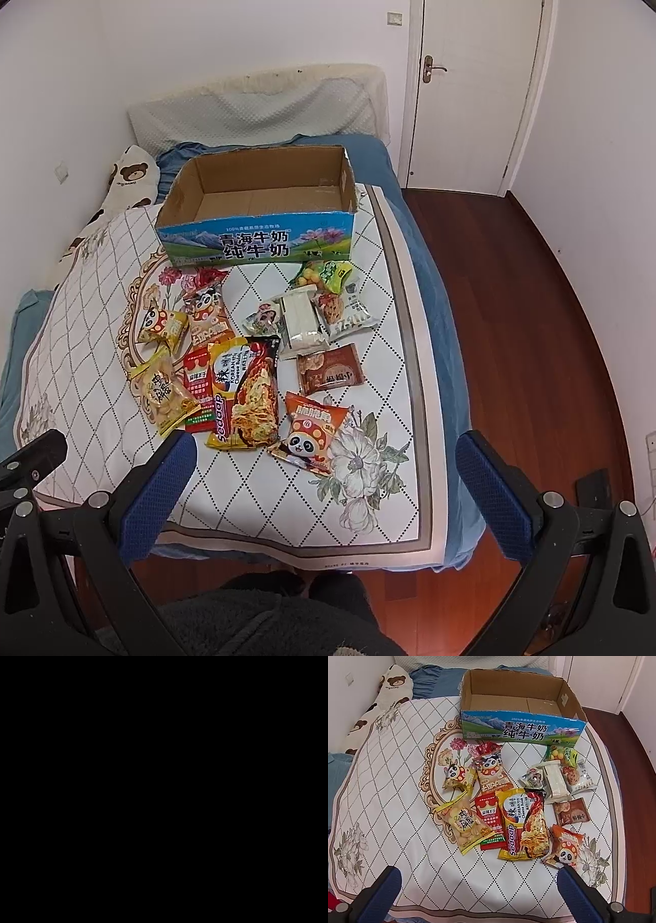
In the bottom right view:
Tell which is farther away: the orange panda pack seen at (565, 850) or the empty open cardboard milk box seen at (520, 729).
empty open cardboard milk box
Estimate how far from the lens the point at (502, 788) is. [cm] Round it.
49
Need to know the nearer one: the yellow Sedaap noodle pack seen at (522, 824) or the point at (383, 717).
yellow Sedaap noodle pack seen at (522, 824)
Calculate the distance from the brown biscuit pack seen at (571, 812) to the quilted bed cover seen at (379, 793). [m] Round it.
0.53
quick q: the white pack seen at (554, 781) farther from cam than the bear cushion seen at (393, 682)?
No.
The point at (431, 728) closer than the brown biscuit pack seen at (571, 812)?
No.
